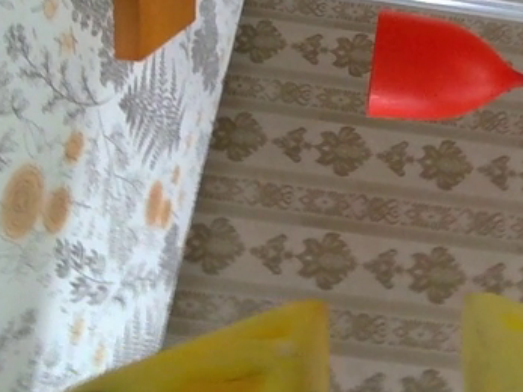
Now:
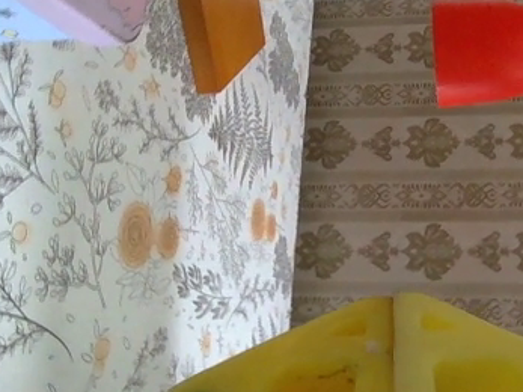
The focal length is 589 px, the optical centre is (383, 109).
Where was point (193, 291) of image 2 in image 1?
[73, 271]
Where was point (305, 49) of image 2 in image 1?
[230, 33]
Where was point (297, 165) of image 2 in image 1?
[202, 152]
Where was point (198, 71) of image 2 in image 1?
[120, 34]
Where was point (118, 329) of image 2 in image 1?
out of view
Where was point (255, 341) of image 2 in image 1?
[128, 333]
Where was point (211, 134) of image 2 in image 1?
[122, 105]
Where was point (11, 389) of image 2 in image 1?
out of view
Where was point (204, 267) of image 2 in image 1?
[89, 247]
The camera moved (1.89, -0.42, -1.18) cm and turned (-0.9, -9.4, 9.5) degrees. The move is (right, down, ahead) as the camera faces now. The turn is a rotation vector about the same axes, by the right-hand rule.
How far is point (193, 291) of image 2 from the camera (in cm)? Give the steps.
Same point in image 1: (73, 271)
Lens distortion: small
Corrected for the turn = (73, 271) rotated by (0.9, 9.4, -9.5) degrees = (215, 289)
Disparity in x = 215 − 193 = 22 px
Pixels from centre = 215 − 383 = -168 px
Depth = (focal length × move right − pixels from centre × move ahead) / disparity = (589 × 1.89 − (-168) × (-1.18)) / 22 = (1113.21 − 198.24) / 22 = 914.97 / 22 = 41.6 cm
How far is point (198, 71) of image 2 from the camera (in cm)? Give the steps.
Same point in image 1: (120, 34)
Lens distortion: small
Corrected for the turn = (120, 34) rotated by (0.9, 9.4, -9.5) degrees = (219, 63)
Disparity in x = 219 − 198 = 21 px
Pixels from centre = 219 − 383 = -164 px
Depth = (focal length × move right − pixels from centre × move ahead) / disparity = (589 × 1.89 − (-164) × (-1.18)) / 21 = (1113.21 − 193.52) / 21 = 919.69 / 21 = 43.8 cm
